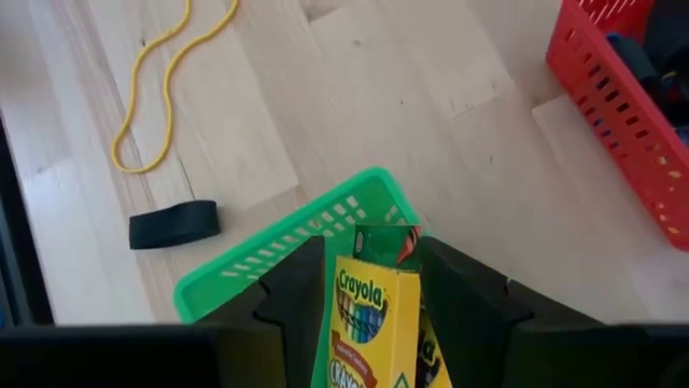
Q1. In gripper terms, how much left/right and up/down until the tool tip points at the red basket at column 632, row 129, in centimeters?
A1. 12.1 right; 2.7 up

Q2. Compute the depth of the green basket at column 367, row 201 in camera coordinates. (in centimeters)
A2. 16.7

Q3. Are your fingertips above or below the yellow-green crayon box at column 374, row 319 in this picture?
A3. above

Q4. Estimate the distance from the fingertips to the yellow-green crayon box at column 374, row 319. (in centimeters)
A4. 4.9

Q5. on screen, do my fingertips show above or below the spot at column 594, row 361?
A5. above

